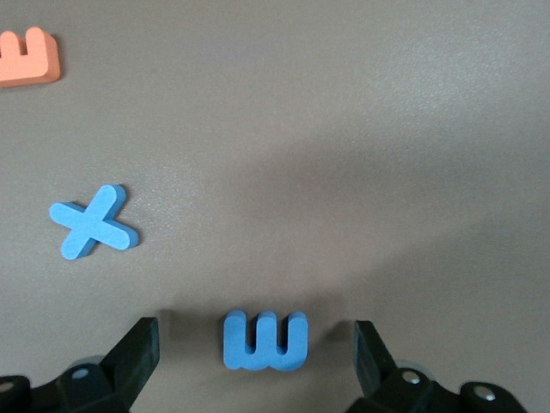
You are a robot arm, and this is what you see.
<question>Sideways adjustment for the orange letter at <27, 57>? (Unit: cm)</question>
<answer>9.5 to the left</answer>
